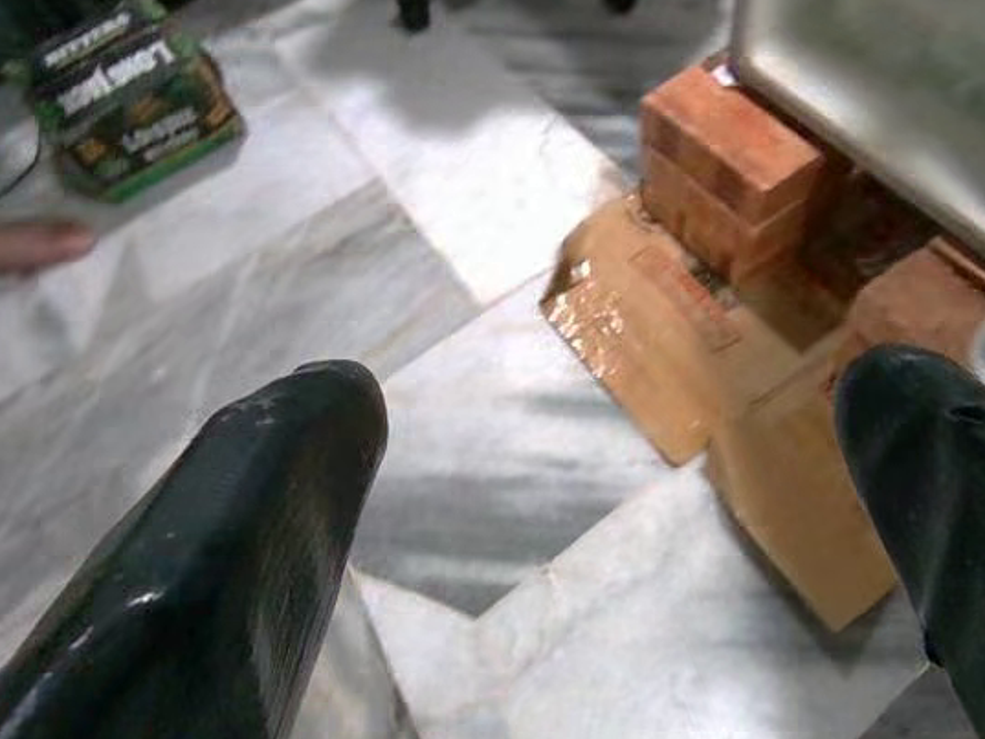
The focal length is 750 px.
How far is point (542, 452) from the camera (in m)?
0.865
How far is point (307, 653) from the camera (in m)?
0.079
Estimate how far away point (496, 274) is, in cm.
99.9
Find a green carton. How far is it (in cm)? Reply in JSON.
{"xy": [134, 94], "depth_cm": 103.2}
